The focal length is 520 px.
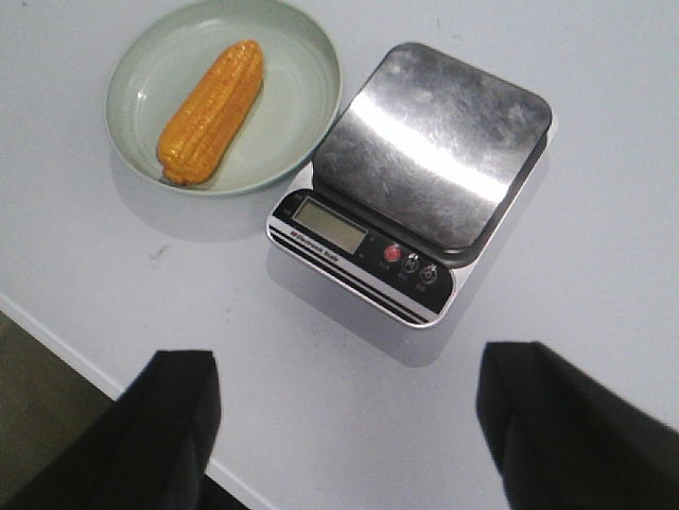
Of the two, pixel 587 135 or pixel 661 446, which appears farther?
pixel 587 135

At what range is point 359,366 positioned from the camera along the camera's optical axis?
360 millimetres

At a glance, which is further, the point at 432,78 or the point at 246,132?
the point at 246,132

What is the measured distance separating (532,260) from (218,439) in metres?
0.250

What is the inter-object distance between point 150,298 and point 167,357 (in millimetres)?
301

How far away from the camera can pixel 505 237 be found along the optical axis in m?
0.386

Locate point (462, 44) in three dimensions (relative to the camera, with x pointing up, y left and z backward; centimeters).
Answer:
(17.4, -11.0, -46.2)

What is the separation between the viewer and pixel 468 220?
35.4 cm

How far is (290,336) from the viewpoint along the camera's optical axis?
373 mm

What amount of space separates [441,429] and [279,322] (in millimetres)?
132

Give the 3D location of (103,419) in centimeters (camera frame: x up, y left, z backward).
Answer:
(-3.0, 4.0, -9.0)

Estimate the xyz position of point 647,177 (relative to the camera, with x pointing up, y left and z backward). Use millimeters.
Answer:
(49, -234, -396)

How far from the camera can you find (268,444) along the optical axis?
0.345 meters

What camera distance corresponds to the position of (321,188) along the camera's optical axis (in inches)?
15.14

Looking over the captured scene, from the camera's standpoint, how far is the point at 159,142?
39.4 cm

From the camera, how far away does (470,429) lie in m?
0.337

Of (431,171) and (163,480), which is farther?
(431,171)

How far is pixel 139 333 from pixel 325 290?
0.455ft

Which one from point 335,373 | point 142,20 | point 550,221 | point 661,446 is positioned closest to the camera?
point 661,446

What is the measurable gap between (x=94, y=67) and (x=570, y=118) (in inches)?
16.61

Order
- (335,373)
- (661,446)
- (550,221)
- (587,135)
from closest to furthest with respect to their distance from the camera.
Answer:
(661,446) < (335,373) < (550,221) < (587,135)

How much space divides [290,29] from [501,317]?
0.304 metres

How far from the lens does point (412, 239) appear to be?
36.4cm
